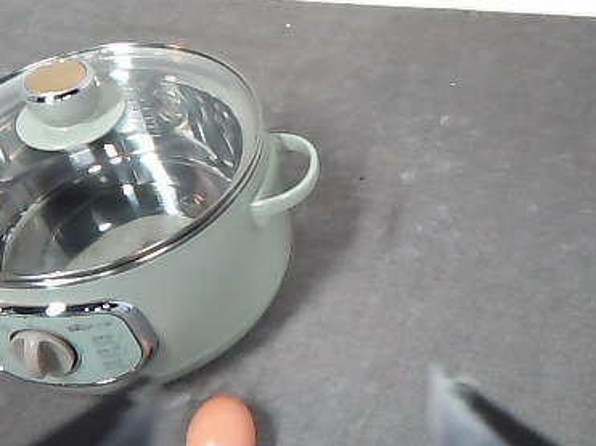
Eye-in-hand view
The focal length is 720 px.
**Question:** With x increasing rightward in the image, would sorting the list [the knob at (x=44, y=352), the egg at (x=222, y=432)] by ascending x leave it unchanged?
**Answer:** yes

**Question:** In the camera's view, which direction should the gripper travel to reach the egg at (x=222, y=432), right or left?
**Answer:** left

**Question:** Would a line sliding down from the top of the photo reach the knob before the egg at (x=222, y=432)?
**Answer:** yes

